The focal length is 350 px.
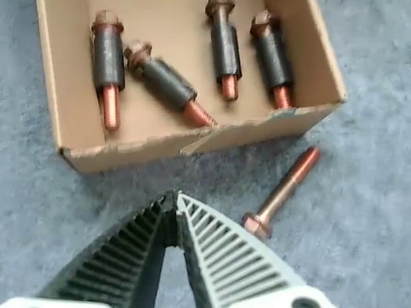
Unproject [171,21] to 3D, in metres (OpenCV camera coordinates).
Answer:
(-0.024, -0.095, 0.249)

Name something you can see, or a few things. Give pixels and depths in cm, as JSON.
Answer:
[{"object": "loose bolt", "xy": [282, 192], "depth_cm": 22.0}]

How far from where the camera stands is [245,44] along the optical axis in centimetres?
25.3

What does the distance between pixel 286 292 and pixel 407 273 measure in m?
0.184

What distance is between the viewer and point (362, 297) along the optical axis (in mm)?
216

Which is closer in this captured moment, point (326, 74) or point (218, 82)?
point (326, 74)

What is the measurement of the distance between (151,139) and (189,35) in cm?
11.0

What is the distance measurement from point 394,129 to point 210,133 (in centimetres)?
14.7

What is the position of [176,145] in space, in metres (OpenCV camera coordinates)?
(-0.016, -0.004, 0.192)

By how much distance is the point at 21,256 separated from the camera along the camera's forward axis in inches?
7.68

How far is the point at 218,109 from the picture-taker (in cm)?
23.5

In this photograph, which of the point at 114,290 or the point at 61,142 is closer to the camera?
the point at 114,290

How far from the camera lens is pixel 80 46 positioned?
0.212m

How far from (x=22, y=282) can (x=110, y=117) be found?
104 mm

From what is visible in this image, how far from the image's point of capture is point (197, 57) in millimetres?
244

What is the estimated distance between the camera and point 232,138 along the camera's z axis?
207 mm

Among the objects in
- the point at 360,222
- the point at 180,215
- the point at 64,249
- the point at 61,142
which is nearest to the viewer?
the point at 180,215

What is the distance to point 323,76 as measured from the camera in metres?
0.205
